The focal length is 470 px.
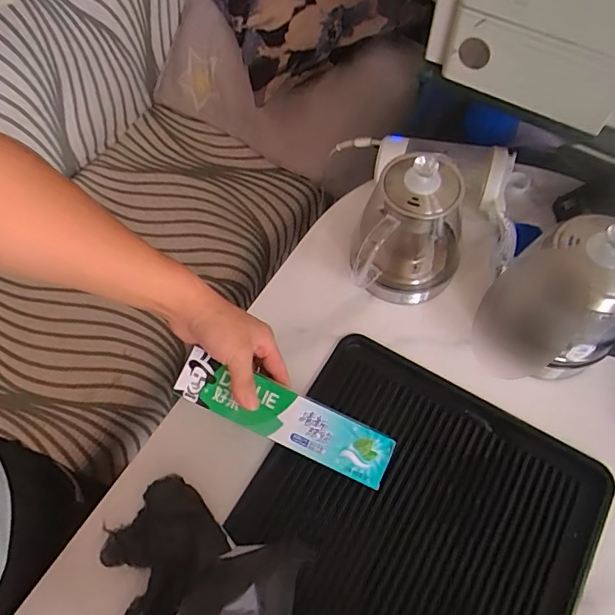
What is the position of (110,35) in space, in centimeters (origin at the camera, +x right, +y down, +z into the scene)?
(-43.5, -59.9, 104.5)

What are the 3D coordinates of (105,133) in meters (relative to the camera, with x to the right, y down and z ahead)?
(-0.495, -0.427, 1.160)

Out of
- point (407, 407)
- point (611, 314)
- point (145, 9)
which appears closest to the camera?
point (611, 314)

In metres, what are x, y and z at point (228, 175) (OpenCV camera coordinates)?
(-0.191, -0.320, 1.147)

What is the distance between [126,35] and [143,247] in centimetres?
90.6

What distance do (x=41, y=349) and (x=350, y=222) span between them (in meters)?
0.69

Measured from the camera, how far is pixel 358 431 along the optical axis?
0.48 meters

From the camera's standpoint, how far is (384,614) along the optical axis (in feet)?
1.61

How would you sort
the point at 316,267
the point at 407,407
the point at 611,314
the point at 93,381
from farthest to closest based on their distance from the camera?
the point at 93,381 > the point at 316,267 > the point at 407,407 > the point at 611,314

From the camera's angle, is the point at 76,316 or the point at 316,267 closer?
the point at 316,267

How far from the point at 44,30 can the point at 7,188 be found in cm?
77.9

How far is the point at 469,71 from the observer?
556 millimetres

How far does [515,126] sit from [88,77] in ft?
2.92

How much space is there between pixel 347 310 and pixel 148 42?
0.93m

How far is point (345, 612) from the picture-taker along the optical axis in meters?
0.49

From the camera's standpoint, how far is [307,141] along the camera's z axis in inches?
43.74

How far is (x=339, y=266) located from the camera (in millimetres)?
650

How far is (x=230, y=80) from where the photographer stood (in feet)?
3.71

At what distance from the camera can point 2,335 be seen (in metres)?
0.96

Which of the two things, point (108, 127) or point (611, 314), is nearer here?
point (611, 314)

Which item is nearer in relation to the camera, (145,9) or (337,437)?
(337,437)

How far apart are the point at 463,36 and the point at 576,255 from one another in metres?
0.28

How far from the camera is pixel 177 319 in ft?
1.48
